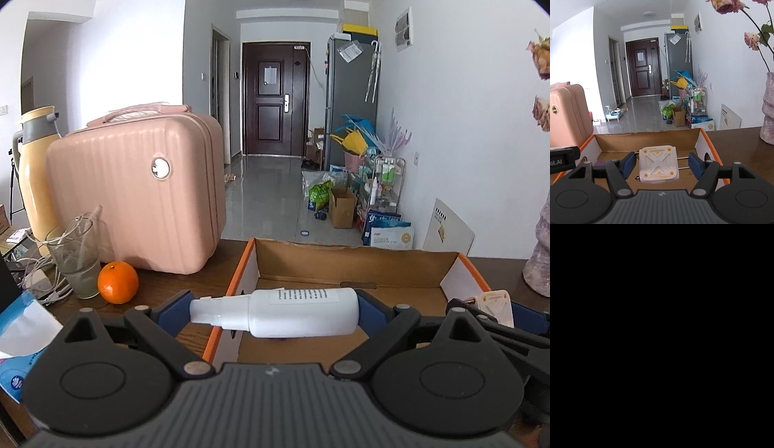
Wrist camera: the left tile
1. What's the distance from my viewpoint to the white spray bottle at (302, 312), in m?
0.119 m.
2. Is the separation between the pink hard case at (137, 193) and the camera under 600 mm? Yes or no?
Yes.
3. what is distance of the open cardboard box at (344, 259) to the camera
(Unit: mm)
353 mm.
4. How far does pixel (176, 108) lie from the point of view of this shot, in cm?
33.1 cm.
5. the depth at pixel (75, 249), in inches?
11.6 in.
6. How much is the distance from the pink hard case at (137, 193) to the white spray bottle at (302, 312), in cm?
28.2 cm.
